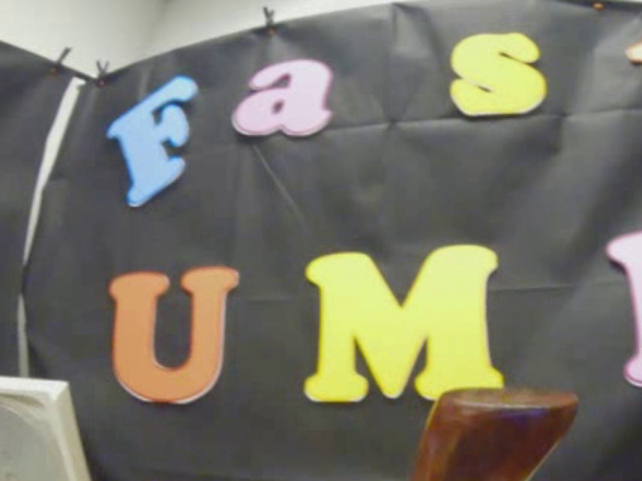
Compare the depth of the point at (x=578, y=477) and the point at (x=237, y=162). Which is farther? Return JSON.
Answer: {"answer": "point at (x=237, y=162)"}
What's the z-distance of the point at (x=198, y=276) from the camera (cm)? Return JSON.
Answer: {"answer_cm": 99.9}
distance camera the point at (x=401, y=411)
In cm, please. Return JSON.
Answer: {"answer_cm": 79.5}
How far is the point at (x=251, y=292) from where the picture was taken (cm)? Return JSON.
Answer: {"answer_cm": 95.7}
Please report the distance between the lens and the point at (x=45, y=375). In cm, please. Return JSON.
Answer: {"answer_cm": 98.2}
